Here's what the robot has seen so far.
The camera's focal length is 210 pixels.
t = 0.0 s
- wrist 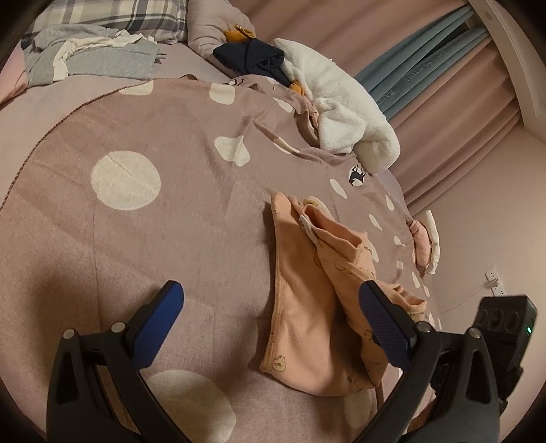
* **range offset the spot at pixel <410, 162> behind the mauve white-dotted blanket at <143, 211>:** 115.4 cm.
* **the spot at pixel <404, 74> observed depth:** 88.2 cm.
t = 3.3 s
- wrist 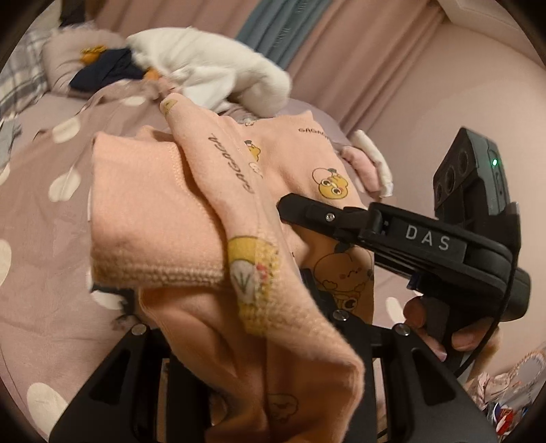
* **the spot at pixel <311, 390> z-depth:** 5.7 cm.
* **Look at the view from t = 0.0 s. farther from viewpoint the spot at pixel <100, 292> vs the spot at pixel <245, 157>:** The spot at pixel <245, 157>.
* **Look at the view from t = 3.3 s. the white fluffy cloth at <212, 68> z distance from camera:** 42.6 cm.
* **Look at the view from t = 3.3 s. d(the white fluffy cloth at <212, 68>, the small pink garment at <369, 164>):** 62.8 cm.
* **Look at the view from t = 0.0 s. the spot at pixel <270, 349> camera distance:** 13.4 cm.
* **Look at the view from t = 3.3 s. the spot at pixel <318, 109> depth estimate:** 126.3 cm.
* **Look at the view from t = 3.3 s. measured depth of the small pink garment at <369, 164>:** 71.8 cm.
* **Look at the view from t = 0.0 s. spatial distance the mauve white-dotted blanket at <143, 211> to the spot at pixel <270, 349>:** 13.9 cm.
